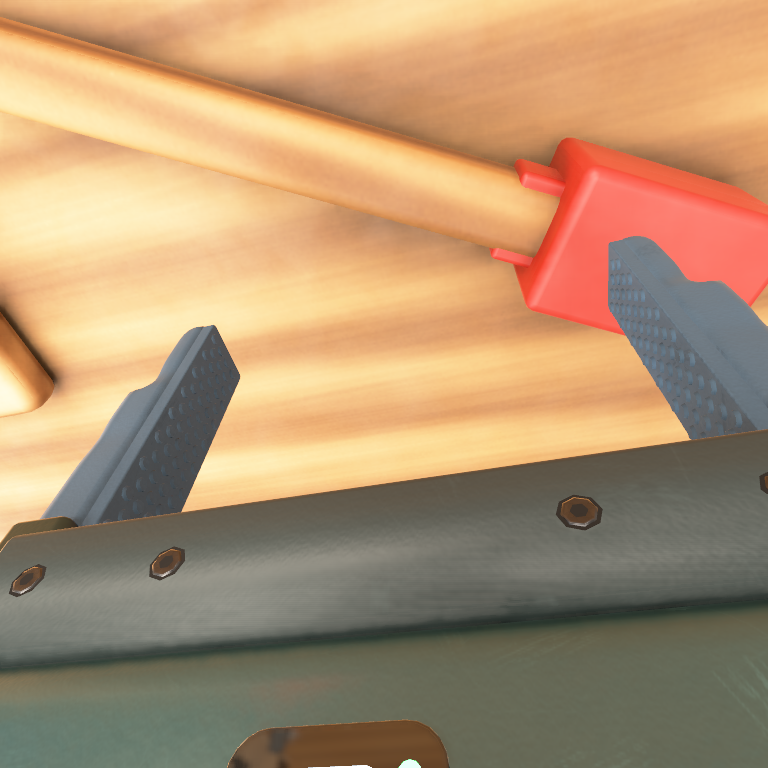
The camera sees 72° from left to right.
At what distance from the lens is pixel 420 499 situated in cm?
6.5

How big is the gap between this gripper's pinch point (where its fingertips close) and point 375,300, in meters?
0.092

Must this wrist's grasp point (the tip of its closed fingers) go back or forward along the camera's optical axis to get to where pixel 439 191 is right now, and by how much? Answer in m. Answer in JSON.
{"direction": "forward", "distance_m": 0.027}

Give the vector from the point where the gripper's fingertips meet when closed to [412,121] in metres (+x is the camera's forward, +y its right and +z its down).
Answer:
(0.045, 0.004, -0.078)

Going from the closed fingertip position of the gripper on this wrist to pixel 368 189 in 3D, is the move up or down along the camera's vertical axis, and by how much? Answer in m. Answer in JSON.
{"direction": "up", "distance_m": 0.047}

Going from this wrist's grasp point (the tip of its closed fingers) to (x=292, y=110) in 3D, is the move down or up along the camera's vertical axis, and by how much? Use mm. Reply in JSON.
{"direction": "up", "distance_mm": 70}

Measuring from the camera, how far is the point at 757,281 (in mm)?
175

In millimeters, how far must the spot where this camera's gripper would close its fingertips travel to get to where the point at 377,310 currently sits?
94

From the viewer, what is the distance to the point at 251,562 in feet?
0.208

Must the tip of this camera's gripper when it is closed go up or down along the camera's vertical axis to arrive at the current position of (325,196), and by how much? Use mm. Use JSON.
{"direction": "up", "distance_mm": 46}

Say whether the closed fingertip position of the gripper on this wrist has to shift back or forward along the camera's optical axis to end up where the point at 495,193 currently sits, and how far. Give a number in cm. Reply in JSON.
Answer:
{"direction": "forward", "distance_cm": 2.6}

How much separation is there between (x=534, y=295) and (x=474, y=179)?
0.045 m

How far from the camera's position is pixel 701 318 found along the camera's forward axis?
0.327 feet

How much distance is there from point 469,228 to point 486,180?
17 millimetres

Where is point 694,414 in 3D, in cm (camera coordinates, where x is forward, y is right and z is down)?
(9.8, 5.8, 0.6)

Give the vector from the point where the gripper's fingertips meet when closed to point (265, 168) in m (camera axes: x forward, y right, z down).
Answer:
(0.027, -0.047, -0.053)

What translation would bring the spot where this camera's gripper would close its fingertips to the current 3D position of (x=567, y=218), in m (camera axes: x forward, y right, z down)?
(0.018, 0.053, -0.034)

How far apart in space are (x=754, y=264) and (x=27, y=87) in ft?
0.795

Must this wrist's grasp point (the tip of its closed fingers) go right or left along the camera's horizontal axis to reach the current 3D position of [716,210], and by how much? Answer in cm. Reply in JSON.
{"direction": "right", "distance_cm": 9.7}

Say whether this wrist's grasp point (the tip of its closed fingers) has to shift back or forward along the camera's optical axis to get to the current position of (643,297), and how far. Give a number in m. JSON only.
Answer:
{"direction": "back", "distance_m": 0.036}
